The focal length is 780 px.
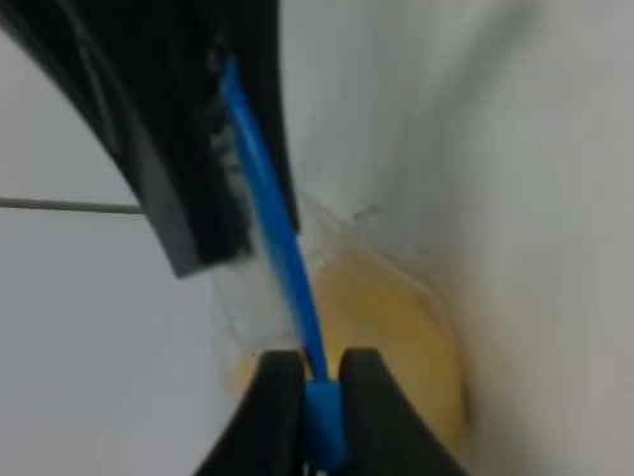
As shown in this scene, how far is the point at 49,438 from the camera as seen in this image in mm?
457

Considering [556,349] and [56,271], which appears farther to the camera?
[56,271]

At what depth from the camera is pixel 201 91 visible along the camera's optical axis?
155 mm

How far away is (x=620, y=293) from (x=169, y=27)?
151 mm

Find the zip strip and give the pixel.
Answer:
(272,239)

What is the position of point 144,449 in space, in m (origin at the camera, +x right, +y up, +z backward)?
(-0.102, -0.125, -0.466)

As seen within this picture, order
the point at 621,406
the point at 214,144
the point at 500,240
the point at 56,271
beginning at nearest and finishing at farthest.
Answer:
the point at 214,144 → the point at 621,406 → the point at 500,240 → the point at 56,271

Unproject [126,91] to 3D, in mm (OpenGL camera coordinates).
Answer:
(-37, 28, -149)

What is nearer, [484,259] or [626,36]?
[626,36]

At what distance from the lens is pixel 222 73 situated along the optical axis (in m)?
0.153

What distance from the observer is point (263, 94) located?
0.159 m

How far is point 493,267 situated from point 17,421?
12.14 inches

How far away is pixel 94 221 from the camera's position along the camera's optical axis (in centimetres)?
50.8

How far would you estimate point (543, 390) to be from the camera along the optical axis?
0.846 ft

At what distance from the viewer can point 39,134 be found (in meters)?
0.523

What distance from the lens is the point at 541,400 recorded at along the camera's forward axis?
25.9cm

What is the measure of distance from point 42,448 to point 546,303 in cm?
32.1

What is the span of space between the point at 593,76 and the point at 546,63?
24mm
